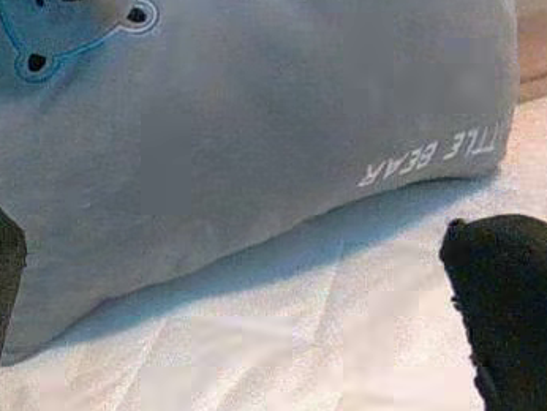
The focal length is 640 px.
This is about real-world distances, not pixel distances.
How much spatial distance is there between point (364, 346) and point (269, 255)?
0.093 metres

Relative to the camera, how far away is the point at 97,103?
29.3 centimetres

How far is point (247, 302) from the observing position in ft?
1.255

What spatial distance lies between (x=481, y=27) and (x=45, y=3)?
0.269 metres

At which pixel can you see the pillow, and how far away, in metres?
[302, 79], 0.338 metres

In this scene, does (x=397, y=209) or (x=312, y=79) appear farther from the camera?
(x=397, y=209)

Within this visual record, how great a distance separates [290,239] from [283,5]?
162mm

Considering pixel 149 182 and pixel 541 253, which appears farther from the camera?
pixel 149 182

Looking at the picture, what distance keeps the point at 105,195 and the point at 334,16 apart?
154 millimetres

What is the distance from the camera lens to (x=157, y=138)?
307 mm

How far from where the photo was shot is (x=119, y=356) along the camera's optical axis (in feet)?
1.133

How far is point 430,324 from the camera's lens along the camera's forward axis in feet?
1.210

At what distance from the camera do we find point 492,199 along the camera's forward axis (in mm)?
471

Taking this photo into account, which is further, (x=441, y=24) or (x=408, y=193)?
(x=408, y=193)

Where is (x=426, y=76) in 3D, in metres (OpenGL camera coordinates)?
(0.088, 0.076, -0.388)

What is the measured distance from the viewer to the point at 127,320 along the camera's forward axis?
36.1cm

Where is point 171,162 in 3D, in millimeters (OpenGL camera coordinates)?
(-51, 21, -313)

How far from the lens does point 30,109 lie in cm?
29.0
